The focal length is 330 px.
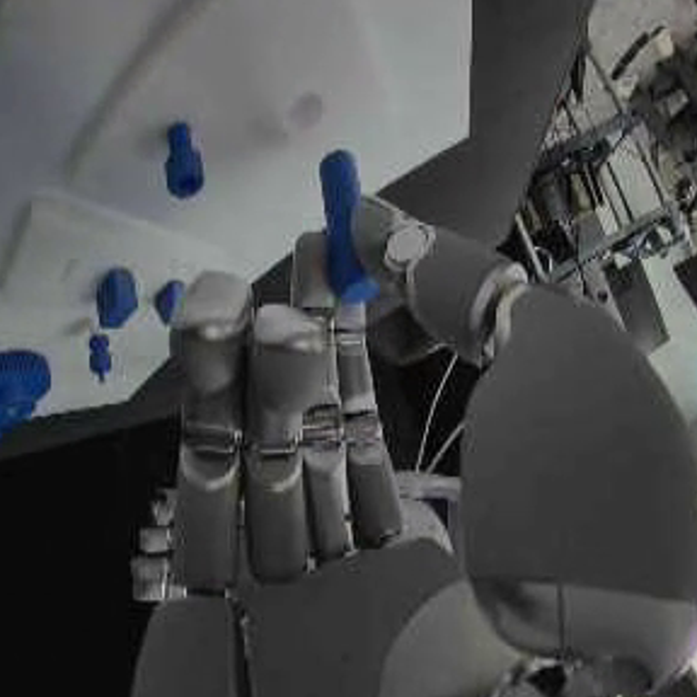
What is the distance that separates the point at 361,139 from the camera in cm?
16.5

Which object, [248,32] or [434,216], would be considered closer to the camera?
[248,32]

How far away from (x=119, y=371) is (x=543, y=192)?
125.4cm

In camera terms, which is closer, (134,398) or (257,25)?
(257,25)

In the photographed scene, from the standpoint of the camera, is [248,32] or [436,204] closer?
[248,32]

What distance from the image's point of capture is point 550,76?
0.530 ft

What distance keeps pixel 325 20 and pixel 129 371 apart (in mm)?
289

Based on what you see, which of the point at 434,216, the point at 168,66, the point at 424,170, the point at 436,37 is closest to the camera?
the point at 168,66

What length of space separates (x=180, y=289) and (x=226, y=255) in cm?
3.4

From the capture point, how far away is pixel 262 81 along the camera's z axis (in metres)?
0.11

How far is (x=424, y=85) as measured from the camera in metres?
0.15

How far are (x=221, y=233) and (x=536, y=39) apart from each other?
20.2 cm

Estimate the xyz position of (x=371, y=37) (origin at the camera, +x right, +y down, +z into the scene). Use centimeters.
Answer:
(0.5, -10.1, 11.0)

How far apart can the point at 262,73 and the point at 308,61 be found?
0.02 meters

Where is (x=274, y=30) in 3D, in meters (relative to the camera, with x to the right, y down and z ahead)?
(-0.029, -0.085, 0.090)

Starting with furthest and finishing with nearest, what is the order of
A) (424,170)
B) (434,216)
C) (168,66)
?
(434,216), (424,170), (168,66)

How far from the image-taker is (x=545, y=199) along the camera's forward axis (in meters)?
0.99

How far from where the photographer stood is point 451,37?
121 millimetres

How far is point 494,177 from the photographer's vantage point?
11.11 inches

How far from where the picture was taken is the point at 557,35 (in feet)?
0.42

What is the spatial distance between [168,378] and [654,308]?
60.60 inches

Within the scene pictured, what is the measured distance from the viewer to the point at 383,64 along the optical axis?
0.409 feet

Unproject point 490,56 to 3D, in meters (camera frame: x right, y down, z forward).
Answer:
(0.072, -0.130, 0.139)
